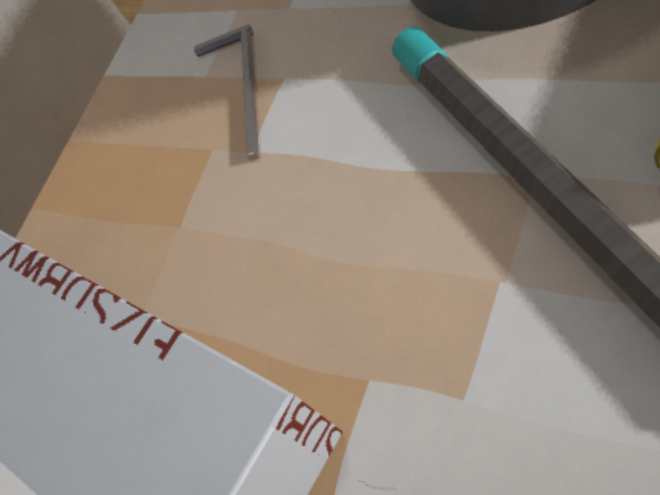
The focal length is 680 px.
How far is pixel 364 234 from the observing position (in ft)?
0.584

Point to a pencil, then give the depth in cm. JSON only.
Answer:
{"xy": [610, 243], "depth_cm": 14.3}

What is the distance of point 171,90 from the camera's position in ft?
0.767

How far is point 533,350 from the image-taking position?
14.8cm

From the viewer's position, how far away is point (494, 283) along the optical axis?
159mm

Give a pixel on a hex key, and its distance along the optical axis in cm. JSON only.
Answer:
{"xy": [248, 78], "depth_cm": 21.8}

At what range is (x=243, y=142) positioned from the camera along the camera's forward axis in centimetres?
21.0

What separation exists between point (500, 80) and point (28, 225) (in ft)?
0.515

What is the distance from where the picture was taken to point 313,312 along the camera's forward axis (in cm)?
17.2

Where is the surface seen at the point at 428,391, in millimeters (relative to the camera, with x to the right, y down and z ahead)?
(22, 32, 152)

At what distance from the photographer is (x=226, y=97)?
22.2 centimetres

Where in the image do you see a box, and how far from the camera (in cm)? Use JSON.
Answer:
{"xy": [113, 440], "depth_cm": 13.9}

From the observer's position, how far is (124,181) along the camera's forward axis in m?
0.221

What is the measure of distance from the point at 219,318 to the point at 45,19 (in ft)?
1.769

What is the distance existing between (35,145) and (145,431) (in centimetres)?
55.4

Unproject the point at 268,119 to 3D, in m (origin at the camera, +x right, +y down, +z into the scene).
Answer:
(-0.019, -0.039, 0.211)
